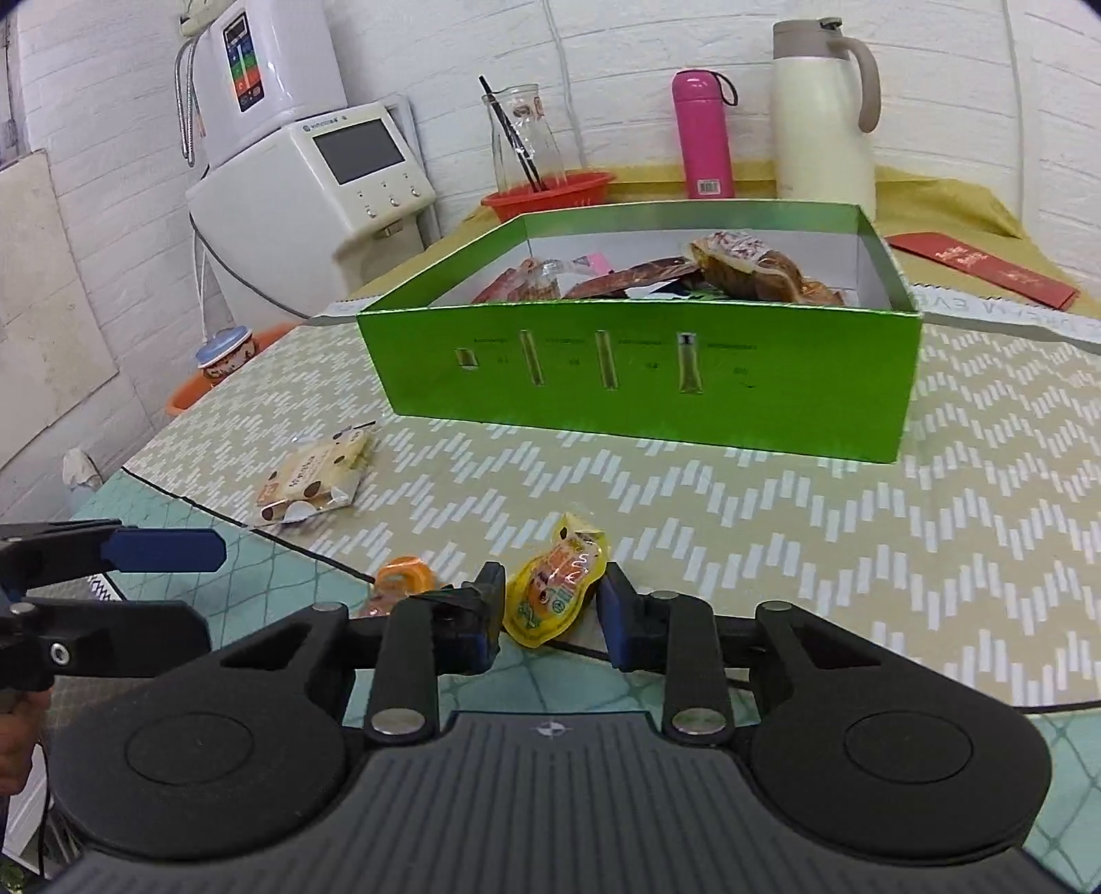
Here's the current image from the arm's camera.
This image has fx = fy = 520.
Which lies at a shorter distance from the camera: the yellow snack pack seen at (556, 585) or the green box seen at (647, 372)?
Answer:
The yellow snack pack
